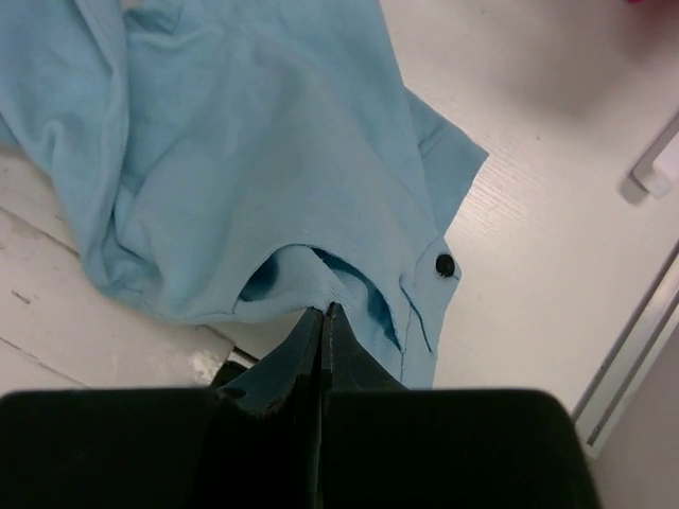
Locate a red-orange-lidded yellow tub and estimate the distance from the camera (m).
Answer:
red-orange-lidded yellow tub not visible
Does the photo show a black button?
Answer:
yes
